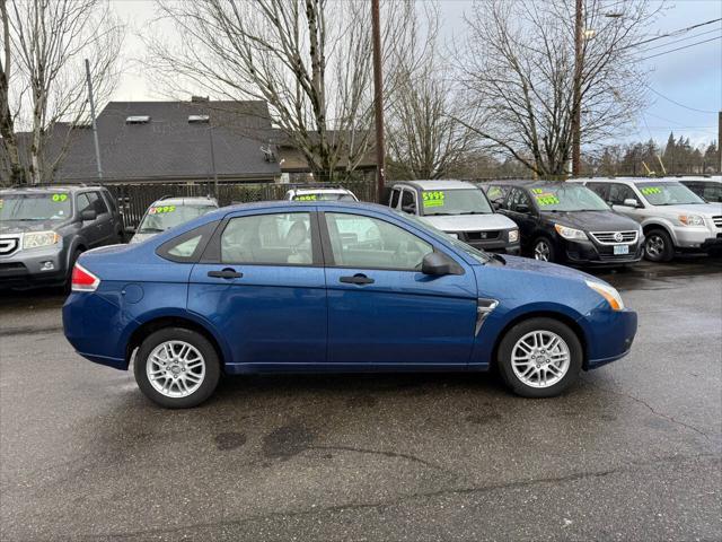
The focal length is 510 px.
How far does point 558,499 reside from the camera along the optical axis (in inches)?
111

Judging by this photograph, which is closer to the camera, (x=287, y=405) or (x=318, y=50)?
(x=287, y=405)

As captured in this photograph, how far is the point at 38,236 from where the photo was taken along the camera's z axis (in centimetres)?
795

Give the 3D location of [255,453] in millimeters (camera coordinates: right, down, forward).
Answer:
(-696, 1202, 3393)

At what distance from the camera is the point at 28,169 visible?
15.3m

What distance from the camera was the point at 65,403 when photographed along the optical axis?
4254 millimetres

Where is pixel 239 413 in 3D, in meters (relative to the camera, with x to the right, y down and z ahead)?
(-0.94, 1.10, 3.97)

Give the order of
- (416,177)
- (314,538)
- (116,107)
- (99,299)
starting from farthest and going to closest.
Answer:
(116,107) → (416,177) → (99,299) → (314,538)

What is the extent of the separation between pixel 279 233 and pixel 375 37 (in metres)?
10.5

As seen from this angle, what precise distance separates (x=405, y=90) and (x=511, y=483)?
17.0 m

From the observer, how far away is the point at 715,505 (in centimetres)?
276

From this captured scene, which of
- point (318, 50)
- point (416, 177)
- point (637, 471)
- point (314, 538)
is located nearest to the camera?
point (314, 538)

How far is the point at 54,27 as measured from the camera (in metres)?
13.5

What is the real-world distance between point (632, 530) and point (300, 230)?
2.85 m

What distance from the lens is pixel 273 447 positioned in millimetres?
3463

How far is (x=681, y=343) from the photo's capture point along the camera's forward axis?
18.1ft

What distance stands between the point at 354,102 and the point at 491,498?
504 inches

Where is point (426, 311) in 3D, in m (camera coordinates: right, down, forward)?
(0.50, 0.30, 3.90)

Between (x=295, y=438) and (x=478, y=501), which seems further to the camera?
(x=295, y=438)

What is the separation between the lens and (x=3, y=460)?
3352 mm

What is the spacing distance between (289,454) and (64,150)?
53.5ft

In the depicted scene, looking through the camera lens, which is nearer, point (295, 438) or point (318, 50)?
point (295, 438)

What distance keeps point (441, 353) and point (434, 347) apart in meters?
0.08
